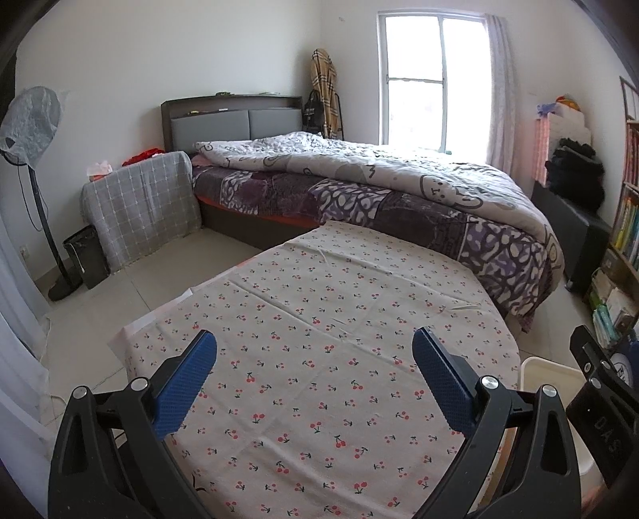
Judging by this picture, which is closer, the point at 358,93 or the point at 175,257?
the point at 175,257

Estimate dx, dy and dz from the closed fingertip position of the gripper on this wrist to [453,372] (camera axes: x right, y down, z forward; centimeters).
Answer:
(5.1, 0.4, -5.7)

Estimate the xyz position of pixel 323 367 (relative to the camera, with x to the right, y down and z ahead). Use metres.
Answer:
(0.013, 0.148, 0.332)

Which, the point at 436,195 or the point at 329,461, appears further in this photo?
the point at 436,195

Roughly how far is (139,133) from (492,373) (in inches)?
82.28

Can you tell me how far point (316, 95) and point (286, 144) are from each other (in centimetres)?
110.3

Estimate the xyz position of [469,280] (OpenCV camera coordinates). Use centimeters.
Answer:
(35.7, 3.7, 48.8)

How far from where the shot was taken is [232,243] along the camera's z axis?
1245mm

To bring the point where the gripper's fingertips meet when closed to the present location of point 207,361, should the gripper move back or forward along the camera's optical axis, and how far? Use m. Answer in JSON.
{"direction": "back", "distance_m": 0.034}

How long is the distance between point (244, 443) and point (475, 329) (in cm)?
41.1

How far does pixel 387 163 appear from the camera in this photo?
79.8 cm

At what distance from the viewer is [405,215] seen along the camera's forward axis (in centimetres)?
65.1

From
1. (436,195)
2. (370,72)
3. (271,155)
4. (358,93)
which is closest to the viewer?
(436,195)

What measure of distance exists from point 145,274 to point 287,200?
81.8cm

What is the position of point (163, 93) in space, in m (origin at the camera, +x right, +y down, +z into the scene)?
(-1.112, -1.261, 1.219)

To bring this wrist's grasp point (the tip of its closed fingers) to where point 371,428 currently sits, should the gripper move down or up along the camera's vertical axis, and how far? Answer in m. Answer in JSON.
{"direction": "down", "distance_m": 0.166}

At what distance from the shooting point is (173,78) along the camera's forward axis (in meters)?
1.22

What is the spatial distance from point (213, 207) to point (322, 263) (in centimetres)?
98.0

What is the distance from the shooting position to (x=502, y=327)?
0.36 m

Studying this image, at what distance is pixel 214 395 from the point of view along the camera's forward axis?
0.941 ft

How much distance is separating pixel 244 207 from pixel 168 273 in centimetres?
48.8

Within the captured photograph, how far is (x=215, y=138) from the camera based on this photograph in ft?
5.24

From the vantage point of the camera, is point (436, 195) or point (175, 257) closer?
point (436, 195)

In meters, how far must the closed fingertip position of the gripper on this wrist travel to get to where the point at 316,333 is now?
0.27

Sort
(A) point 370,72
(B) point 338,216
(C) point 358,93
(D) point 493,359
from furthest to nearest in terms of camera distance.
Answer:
(C) point 358,93
(A) point 370,72
(B) point 338,216
(D) point 493,359

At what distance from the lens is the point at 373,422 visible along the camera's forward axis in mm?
254

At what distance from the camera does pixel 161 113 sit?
1.28 m
